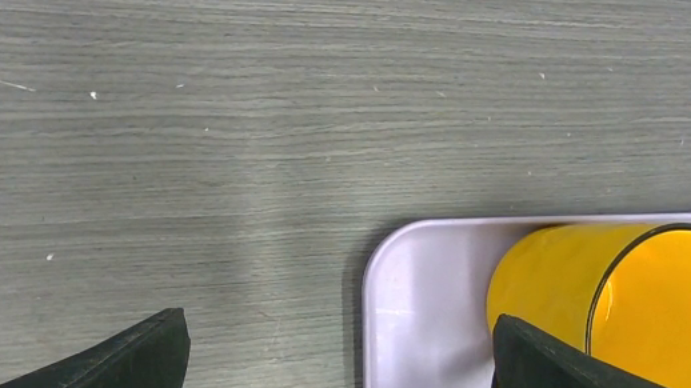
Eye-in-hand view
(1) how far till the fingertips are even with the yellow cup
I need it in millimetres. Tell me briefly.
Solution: Approx. 62 millimetres.
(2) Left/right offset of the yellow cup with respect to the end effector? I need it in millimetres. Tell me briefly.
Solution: 150 millimetres right, roughly.
